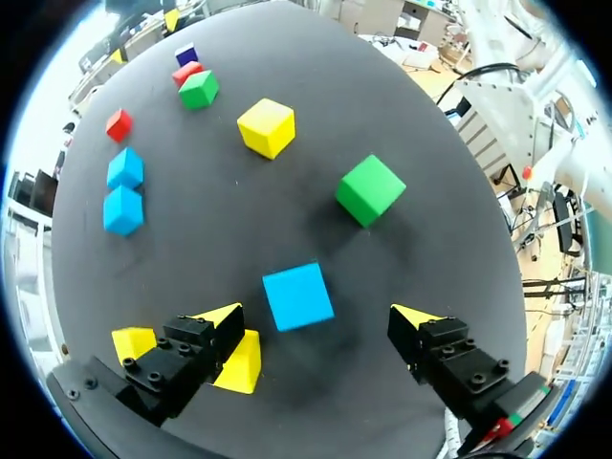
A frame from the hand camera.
Prompt: What is the distance between the camera and the yellow cube at 239,363?
[a] 0.090 meters [b] 0.022 meters [c] 0.044 meters
Response: [a]

Prompt: What is the distance between the camera and point 249,240?
[a] 0.029 meters [b] 0.062 meters [c] 0.132 meters
Response: [c]

Prompt: What is the distance between the camera and point 371,263?
[a] 0.216 meters [b] 0.082 meters [c] 0.133 meters [d] 0.051 meters
Response: [c]

Prompt: What is the distance between the camera and point 252,227?
[a] 1.364 meters [b] 0.134 meters [c] 0.291 meters [d] 0.630 meters
Response: [b]

Prompt: What is the distance between the camera and point 306,216?
[a] 0.138 meters [b] 0.243 meters
Response: [a]

Prompt: What is the distance between the camera and point 257,299?
[a] 0.125 meters [b] 0.066 meters
Response: [a]

